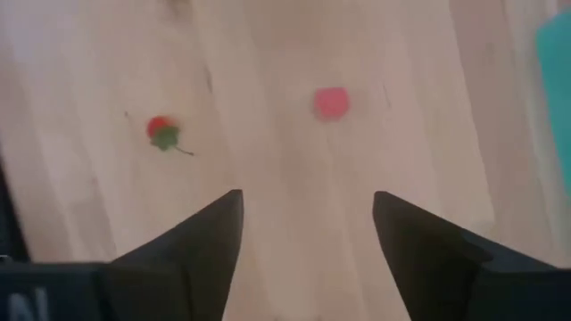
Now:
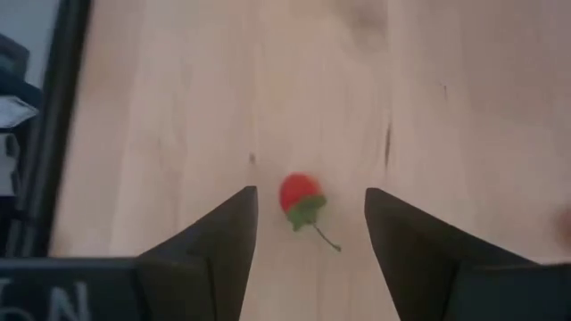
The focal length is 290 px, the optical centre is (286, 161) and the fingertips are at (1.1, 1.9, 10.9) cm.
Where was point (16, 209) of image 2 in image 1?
out of view
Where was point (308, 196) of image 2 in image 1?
[164, 128]
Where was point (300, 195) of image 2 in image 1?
[156, 129]
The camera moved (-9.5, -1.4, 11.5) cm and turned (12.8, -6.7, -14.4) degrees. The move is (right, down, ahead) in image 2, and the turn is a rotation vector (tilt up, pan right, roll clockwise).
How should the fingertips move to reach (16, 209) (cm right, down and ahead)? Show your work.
Match in image 1: out of view, so can't triangulate
Depth by eye: about 20.3 cm
Right of the camera: about -19.1 cm
Down from the camera: about 3.3 cm
From the fingertips = (right, down, depth) - fingertips = (-19.1, 3.3, 20.3) - (1.1, 1.9, 10.9) = (-20.2, 1.4, 9.4) cm
Between the fingers? no
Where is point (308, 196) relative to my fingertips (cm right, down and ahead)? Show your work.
Match in image 1: (164, 128)
Lens distortion: small
Corrected for the turn = (164, 128) rotated by (-12.8, 6.7, 14.4) degrees = (206, 169)
Disparity in x = 206 - 308 = -102 px
Pixels from centre = 206 - 286 = -80 px
Depth = (focal length * move right - pixels from centre * move ahead) / disparity = (290 * (-9.5) - (-80) * 11.5) / (-102) = (-2755 - (-920)) / (-102) = -1835 / (-102) = 18.0 cm
Right of the camera = (x - centre x) * depth / focal length = (308 - 286) * 18.0 / 290 = 1.4 cm
Down from the camera = (y - centre y) * depth / focal length = (196 - 161) * 18.0 / 290 = 2.2 cm
From the fingertips = (right, down, depth) - fingertips = (1.4, 2.2, 18.0) - (1.1, 1.9, 10.9) = (0.3, 0.3, 7.1) cm
Between the fingers? no
